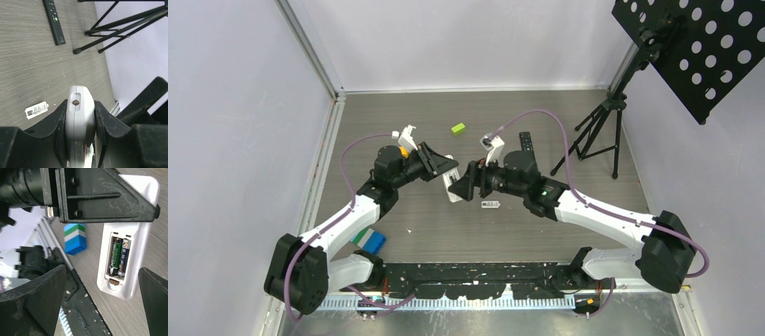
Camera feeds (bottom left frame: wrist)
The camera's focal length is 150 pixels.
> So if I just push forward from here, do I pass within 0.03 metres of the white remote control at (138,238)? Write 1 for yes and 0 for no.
0
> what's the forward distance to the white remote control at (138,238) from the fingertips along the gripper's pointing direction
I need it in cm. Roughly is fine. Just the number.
2
